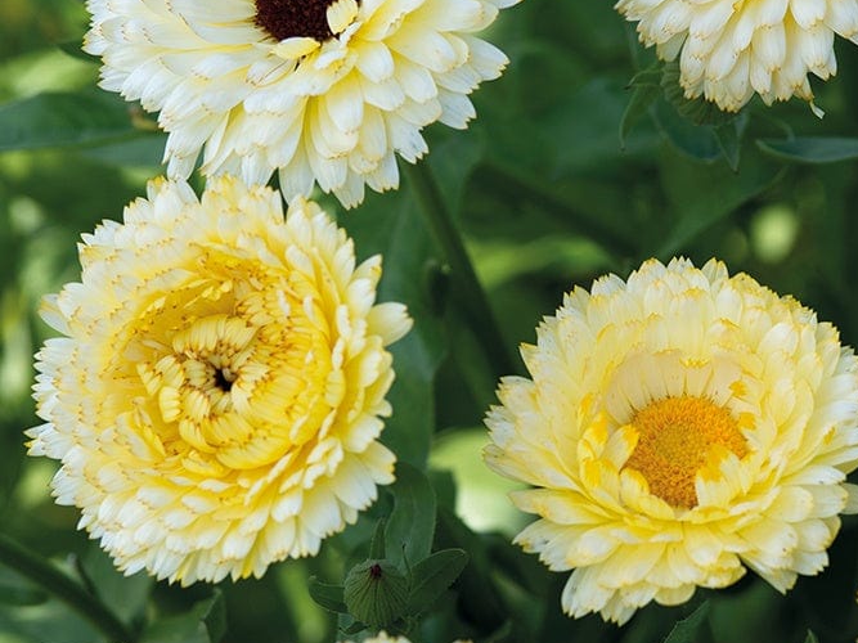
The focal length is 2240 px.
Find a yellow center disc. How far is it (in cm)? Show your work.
Location: (682, 444)
Edges: (647, 479), (723, 407)
Apparent size = sqrt((723 - 647)^2 + (479 - 407)^2) = 105 px
True size ≈ 1.7 cm
Distance from the camera = focal length * true size / apparent size = 2240 * 1.7 / 105 = 36.3 cm
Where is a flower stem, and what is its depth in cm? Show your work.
Location: (459, 268)
Edges: (413, 165), (508, 373)
Apparent size = sqrt((508 - 413)^2 + (373 - 165)^2) = 229 px
True size ≈ 4.3 cm
Distance from the camera = focal length * true size / apparent size = 2240 * 4.3 / 229 = 42.1 cm
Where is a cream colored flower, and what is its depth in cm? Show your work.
Location: (215, 381)
Edges: (184, 581), (250, 188)
Apparent size = sqrt((250 - 184)^2 + (581 - 188)^2) = 399 px
True size ≈ 6.3 cm
Distance from the camera = focal length * true size / apparent size = 2240 * 6.3 / 399 = 35.4 cm
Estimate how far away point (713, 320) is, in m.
0.359
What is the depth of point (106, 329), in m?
0.356
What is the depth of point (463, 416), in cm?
54.8
